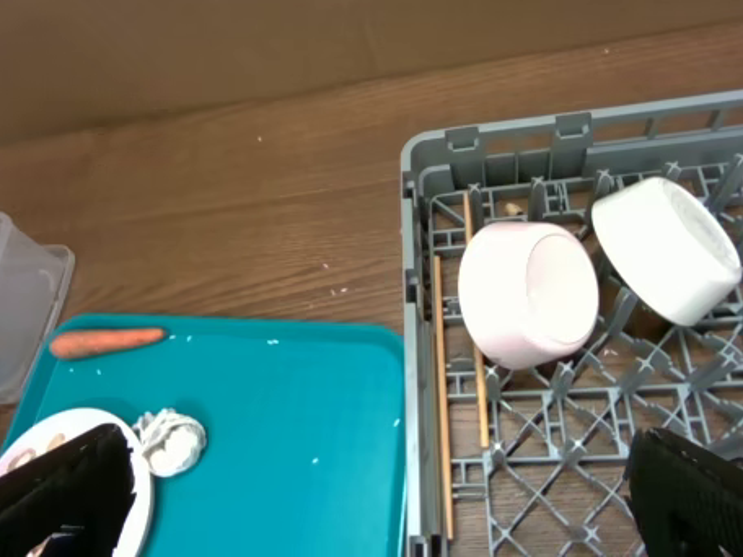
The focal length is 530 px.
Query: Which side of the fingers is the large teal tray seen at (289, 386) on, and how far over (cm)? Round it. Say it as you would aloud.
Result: left by nine centimetres
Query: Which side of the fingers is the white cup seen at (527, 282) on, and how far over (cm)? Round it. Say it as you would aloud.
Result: right by ten centimetres
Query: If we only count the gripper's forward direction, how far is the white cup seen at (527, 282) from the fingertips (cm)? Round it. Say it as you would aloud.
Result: twenty-six centimetres
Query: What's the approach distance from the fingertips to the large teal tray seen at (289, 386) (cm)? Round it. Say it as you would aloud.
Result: thirty-four centimetres
